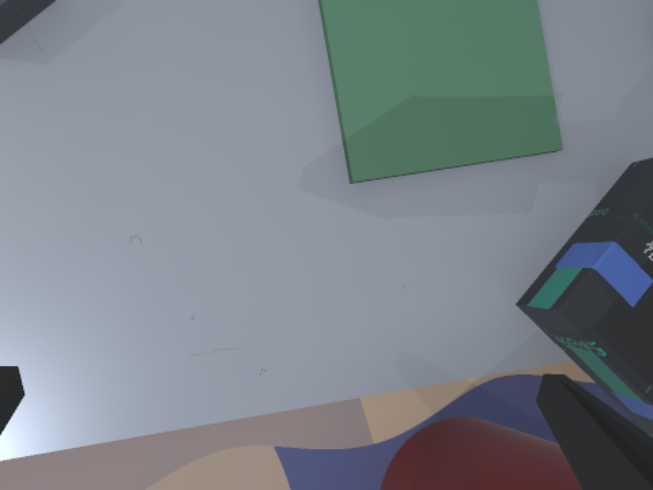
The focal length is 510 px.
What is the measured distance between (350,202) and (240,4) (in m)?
0.074

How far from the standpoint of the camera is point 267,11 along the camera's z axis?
16.7cm

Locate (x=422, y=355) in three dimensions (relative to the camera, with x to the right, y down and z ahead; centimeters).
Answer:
(3.2, 3.8, 17.4)

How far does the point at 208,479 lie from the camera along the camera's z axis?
160 millimetres

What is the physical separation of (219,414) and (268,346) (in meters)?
0.026

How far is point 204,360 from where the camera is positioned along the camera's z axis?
159 millimetres

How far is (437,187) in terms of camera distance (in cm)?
17.7

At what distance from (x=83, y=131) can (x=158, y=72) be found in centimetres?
3.0

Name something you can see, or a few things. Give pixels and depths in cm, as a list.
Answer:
- tile [438, 83]: 17.4 cm

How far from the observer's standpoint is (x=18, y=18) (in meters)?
0.146

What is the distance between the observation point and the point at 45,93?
0.152 metres

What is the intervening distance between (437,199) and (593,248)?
52mm

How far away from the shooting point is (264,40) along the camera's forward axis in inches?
6.55

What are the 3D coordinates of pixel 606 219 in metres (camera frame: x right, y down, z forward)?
(0.094, -0.008, 0.176)

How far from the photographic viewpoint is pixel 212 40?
16.3 cm
